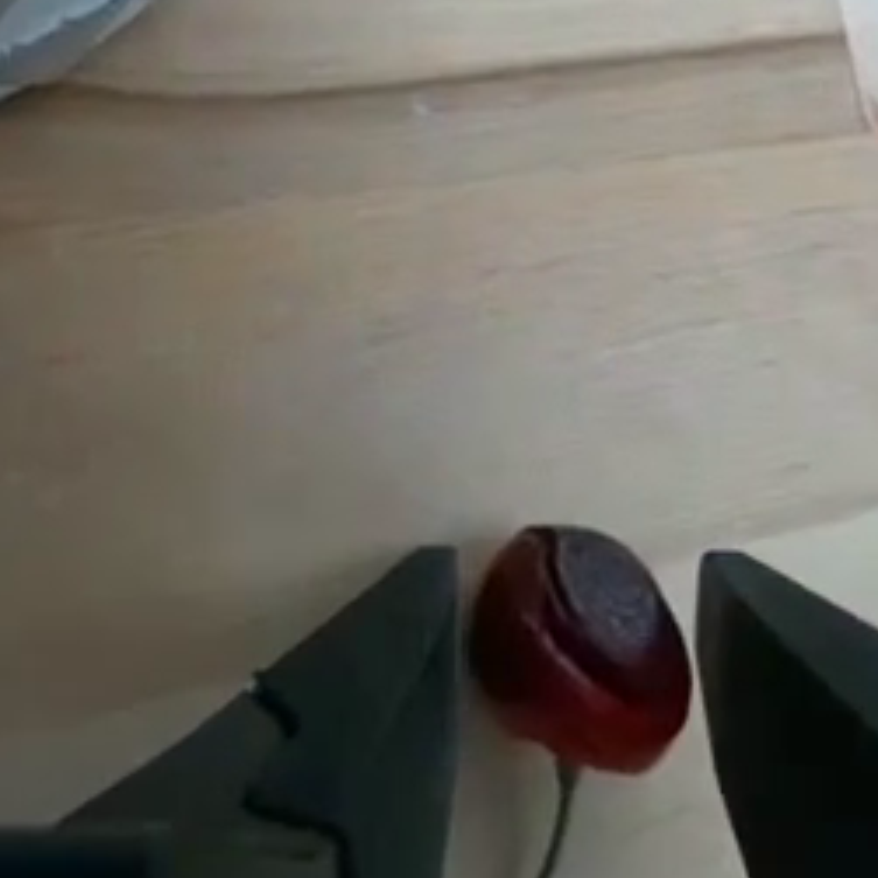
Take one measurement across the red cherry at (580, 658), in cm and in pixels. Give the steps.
True size ≈ 2.0 cm
Edges: (540, 740), (632, 555)
Size in pixels = sqrt((632 - 540)^2 + (740 - 555)^2) = 207 px
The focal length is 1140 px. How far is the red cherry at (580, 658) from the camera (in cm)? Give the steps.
Distance from the camera = focal length * true size / size in pixels = 1140 * 2.0 / 207 = 11.0 cm
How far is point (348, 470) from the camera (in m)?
0.11
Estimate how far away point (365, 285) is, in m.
0.11
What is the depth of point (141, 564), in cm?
10.3
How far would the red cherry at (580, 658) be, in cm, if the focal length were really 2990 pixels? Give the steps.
Distance from the camera = focal length * true size / size in pixels = 2990 * 2.0 / 207 = 28.9 cm
